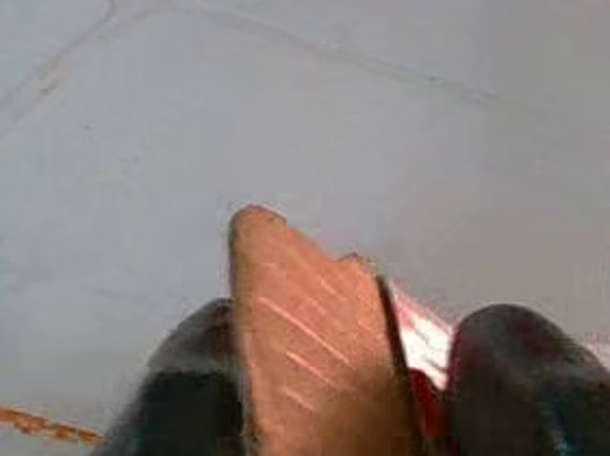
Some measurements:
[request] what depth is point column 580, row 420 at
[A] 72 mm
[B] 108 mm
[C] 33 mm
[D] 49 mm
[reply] [A] 72 mm
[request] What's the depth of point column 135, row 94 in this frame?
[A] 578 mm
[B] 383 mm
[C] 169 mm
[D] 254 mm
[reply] [C] 169 mm
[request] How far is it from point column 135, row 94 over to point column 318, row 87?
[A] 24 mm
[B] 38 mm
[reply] [B] 38 mm
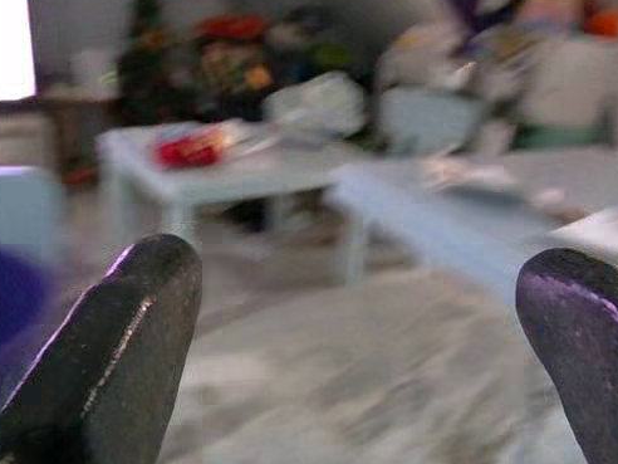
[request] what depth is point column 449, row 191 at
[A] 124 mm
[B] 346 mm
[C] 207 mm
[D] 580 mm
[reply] [D] 580 mm
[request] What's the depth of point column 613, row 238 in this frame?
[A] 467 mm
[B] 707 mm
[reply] [A] 467 mm
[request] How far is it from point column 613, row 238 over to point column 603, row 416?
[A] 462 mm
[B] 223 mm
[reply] [A] 462 mm
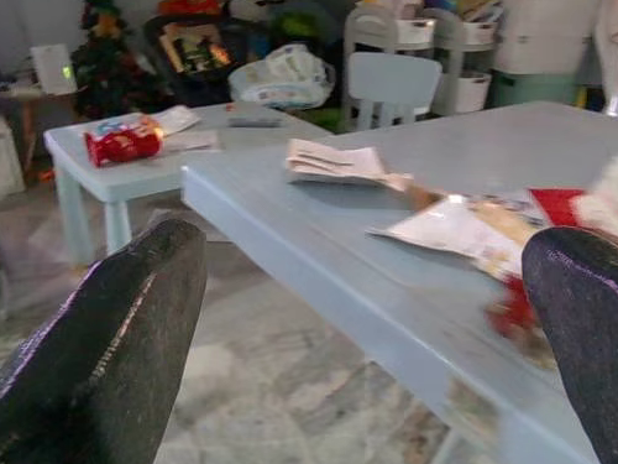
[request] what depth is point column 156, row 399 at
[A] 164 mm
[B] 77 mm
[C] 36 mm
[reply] [B] 77 mm
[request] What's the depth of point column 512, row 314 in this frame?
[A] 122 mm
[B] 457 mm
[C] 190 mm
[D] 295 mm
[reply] [D] 295 mm
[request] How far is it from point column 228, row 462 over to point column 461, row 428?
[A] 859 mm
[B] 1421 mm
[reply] [A] 859 mm
